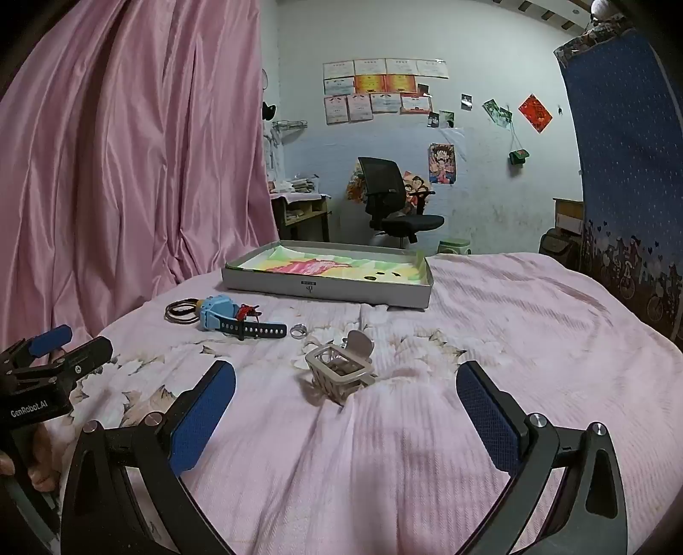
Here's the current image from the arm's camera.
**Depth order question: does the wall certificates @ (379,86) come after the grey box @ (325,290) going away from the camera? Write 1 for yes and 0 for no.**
1

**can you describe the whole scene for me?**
it's a bedroom seen from over a bed with a pale pink cover, with a few small accessories and a shallow grey box lying on it. a shiny pink curtain hangs on the left and a dark blue patterned one on the right. behind the bed there's a black office chair, a desk and a pale wall with papers and pictures stuck on it.

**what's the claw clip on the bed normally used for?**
holding hair in place

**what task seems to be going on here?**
it looks like grippers are about to pick up or tidy the small items on the bed.

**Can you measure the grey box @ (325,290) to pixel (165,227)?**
approx. 0.58 metres

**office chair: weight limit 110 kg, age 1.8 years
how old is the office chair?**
the office chair is 1.8 years old.

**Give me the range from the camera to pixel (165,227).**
approx. 0.63 metres

